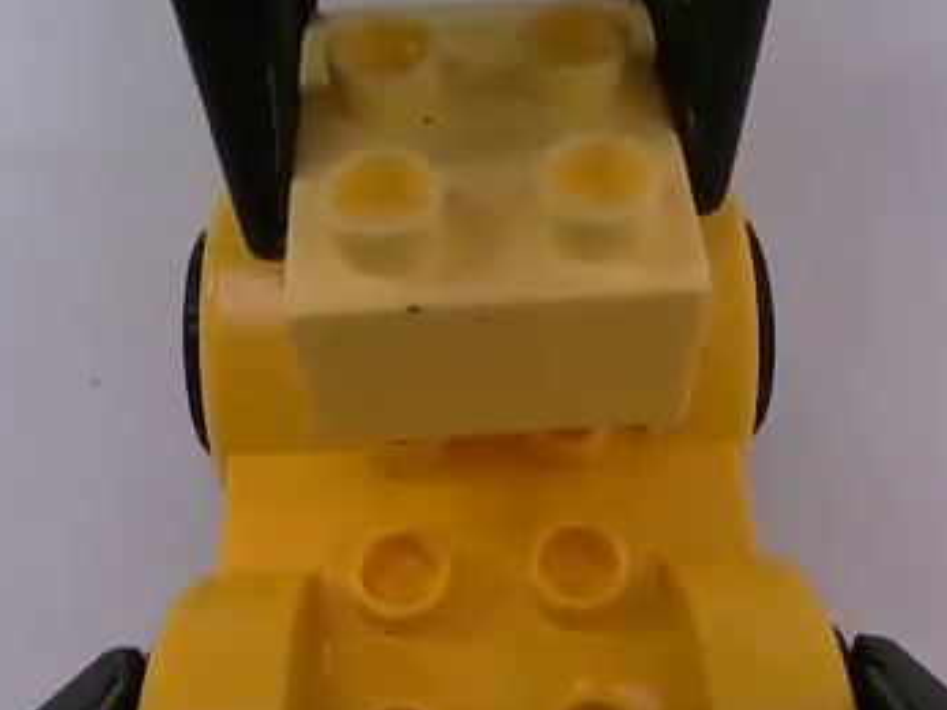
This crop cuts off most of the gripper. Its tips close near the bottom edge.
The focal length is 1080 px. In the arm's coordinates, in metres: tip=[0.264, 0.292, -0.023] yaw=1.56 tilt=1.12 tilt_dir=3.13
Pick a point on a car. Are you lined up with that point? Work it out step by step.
Car: pixel (495, 664)
Spot straight below the gripper: (505, 708)
Offset right in the image ≈ -0.001 m
Offset up in the image ≈ 0.003 m
Image right, in the arm's axes = (cos(yaw), sin(yaw)) = (cos(1.56), sin(1.56)) = (0.011, 1.000)
Image up, in the arm's axes = (-sin(yaw), cos(yaw)) = (-1.000, 0.011)
Move = offset right × image right + offset up × image up = -0.001 × (0.011, 1.000) + 0.003 × (-1.000, 0.011) = (-0.003, -0.001) m
New position = tip + move = (0.264, 0.292) + (-0.003, -0.001) = (0.261, 0.291) m
Length of the move = √((-0.003)² + (-0.001)²) = 0.003 m
Lined up (within 0.02 m)? 0.003 < 0.02, so yes
